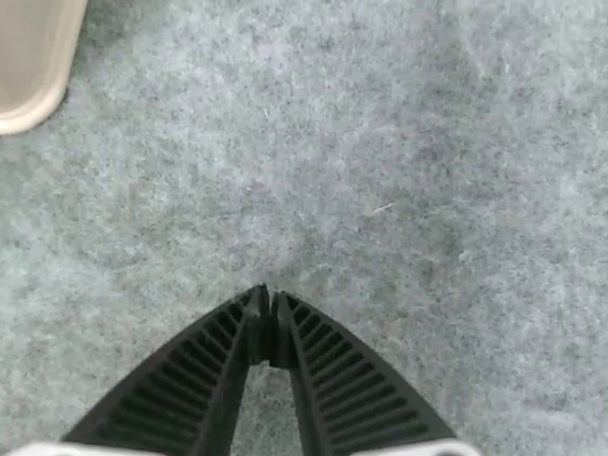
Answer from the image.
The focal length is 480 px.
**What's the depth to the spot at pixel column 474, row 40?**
approx. 17.1 cm

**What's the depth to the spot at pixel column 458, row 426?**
approx. 15.3 cm

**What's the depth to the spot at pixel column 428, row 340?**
approx. 15.5 cm

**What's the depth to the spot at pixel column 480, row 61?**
approx. 17.1 cm

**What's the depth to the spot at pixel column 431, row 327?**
approx. 15.6 cm

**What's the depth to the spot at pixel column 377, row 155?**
approx. 16.1 cm

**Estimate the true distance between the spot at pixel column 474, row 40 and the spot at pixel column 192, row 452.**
approx. 15.9 cm

